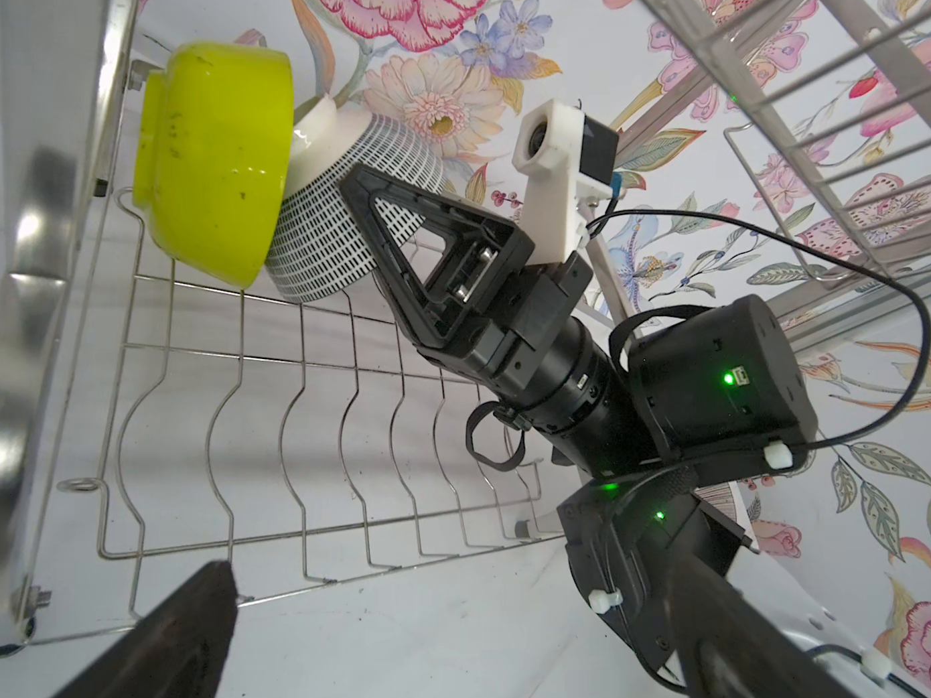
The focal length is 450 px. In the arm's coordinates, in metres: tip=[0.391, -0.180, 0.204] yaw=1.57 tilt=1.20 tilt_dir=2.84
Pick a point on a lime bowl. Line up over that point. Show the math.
Lime bowl: pixel (206, 157)
Going straight down, the gripper lands at: (208, 649)
Gap right in the picture ≈ -0.076 m
Gap up in the picture ≈ 0.148 m
Picture right, in the arm's axes = (cos(yaw), sin(yaw)) = (cos(1.57), sin(1.57)) = (0.001, 1.000)
Picture up, in the arm's axes = (-sin(yaw), cos(yaw)) = (-1.000, 0.001)
Move = gap right * picture right + gap up * picture up = -0.076 * (0.001, 1.000) + 0.148 * (-1.000, 0.001) = (-0.148, -0.076) m
Goal = tip + move = (0.391, -0.180) + (-0.148, -0.076) = (0.243, -0.256) m
Distance to move = sqrt((-0.148)^2 + (-0.076)^2) = 0.166 m
Lined up before the move (within 0.02 m)? 0.166 >= 0.02, so no
